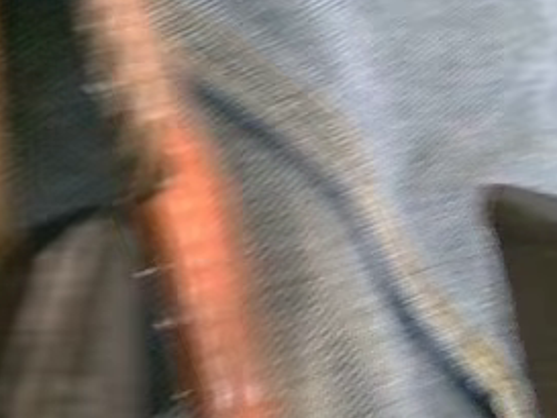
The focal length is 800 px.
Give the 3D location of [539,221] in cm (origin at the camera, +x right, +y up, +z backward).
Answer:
(2.7, -0.1, -8.5)

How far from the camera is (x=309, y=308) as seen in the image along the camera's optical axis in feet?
0.43

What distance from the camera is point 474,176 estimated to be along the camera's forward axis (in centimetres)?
17.4

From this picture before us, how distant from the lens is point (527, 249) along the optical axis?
0.288 feet

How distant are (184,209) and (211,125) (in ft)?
0.13

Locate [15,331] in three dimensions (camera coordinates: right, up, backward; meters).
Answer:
(-0.022, -0.010, -0.065)

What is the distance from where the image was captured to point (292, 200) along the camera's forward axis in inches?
5.36

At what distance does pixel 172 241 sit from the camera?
0.09m

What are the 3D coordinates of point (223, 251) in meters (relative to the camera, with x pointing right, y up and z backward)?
(-0.006, -0.005, -0.093)

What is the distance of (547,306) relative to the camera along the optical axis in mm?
83

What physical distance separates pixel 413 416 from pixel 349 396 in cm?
1.5

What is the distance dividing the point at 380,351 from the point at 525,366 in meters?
0.05

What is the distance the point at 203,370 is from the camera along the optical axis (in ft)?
0.29

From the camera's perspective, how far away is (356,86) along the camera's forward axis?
6.23 inches

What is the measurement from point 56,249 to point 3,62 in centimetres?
4.2

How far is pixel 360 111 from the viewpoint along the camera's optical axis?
0.511ft

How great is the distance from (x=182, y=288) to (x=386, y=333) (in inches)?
2.34

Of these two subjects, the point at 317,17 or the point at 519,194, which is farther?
the point at 317,17

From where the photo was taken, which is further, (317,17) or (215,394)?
(317,17)

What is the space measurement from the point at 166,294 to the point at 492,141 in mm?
114
